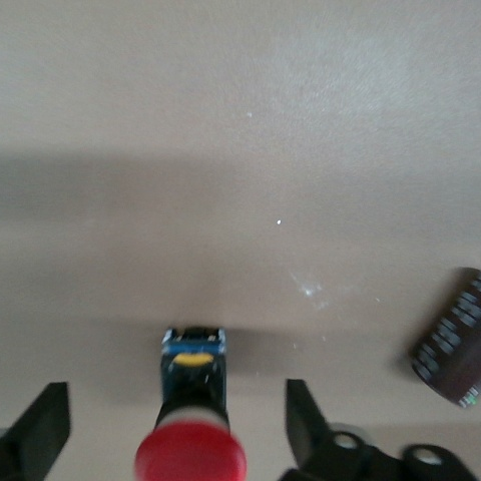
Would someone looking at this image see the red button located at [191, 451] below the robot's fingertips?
Yes.

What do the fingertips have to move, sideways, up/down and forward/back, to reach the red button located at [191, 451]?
Right: 0.6 cm, down: 0.4 cm and back: 3.5 cm.

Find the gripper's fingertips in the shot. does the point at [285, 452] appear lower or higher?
Lower.

